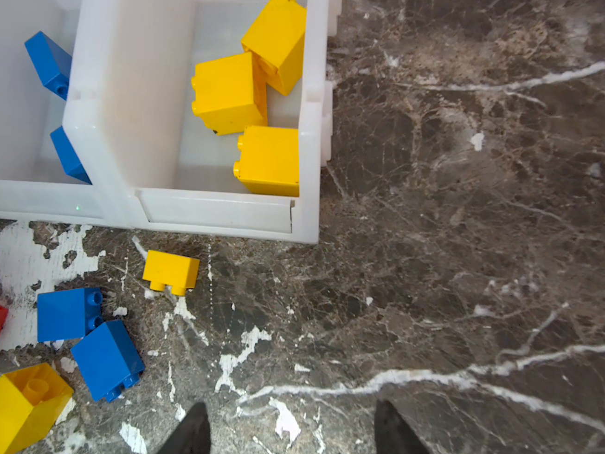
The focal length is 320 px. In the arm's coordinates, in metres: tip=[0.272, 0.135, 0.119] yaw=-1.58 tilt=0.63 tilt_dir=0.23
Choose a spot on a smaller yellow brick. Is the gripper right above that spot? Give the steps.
Smaller yellow brick: pixel (167, 269)
Where the gripper would land: (316, 350)
Gap right in the image ≈ -0.097 m
Gap up in the image ≈ 0.050 m
Image right, in the arm's axes = (cos(yaw), sin(yaw)) = (cos(-1.58), sin(-1.58)) = (-0.009, -1.000)
Image up, in the arm's axes = (-sin(yaw), cos(yaw)) = (1.000, -0.009)
Move = gap right × image right + gap up × image up = -0.097 × (-0.009, -1.000) + 0.050 × (1.000, -0.009) = (0.051, 0.097) m
Goal = tip + move = (0.272, 0.135) + (0.051, 0.097) = (0.323, 0.232) m
Distance to move = √(0.051² + 0.097²) = 0.110 m
Lined up (within 0.02 m)? 0.110 ≥ 0.02, so no
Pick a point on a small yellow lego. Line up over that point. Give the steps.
Small yellow lego: pixel (28, 398)
Where the gripper would land: (316, 350)
Gap right in the image ≈ -0.182 m
Gap up in the image ≈ -0.026 m
Image right, in the arm's axes = (cos(yaw), sin(yaw)) = (cos(-1.58), sin(-1.58)) = (-0.009, -1.000)
Image up, in the arm's axes = (-sin(yaw), cos(yaw)) = (1.000, -0.009)
Move = gap right × image right + gap up × image up = -0.182 × (-0.009, -1.000) + (-0.026) × (1.000, -0.009) = (-0.024, 0.182) m
Goal = tip + move = (0.272, 0.135) + (-0.024, 0.182) = (0.248, 0.317) m
Distance to move = √((-0.024)² + 0.182²) = 0.184 m
Lined up before the move (within 0.02 m)? 0.184 ≥ 0.02, so no
